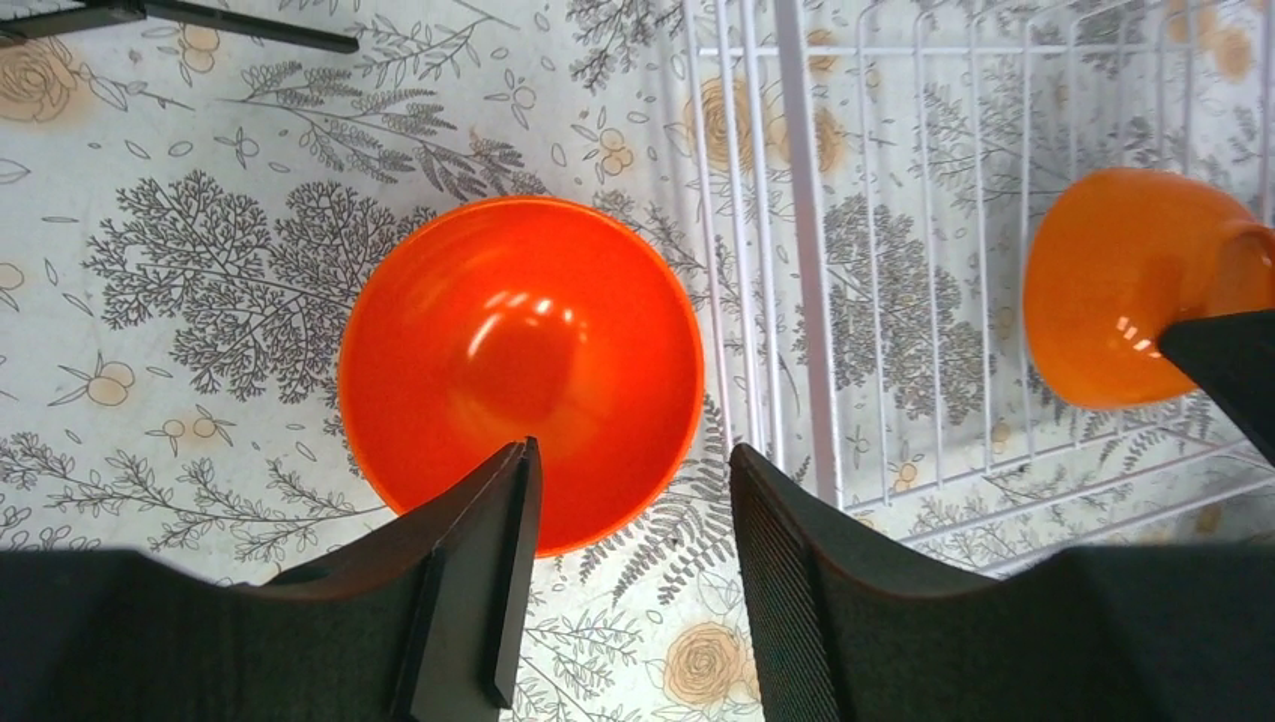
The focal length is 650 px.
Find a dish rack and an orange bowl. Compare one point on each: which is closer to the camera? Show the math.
Dish rack: pixel (931, 121), depth ≈ 30.3 cm
Orange bowl: pixel (523, 331), depth ≈ 23.5 cm
Compare the depths: 23.5 < 30.3
Answer: orange bowl
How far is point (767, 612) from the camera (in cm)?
10.0
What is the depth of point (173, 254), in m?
0.21
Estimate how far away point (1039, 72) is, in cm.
32.1
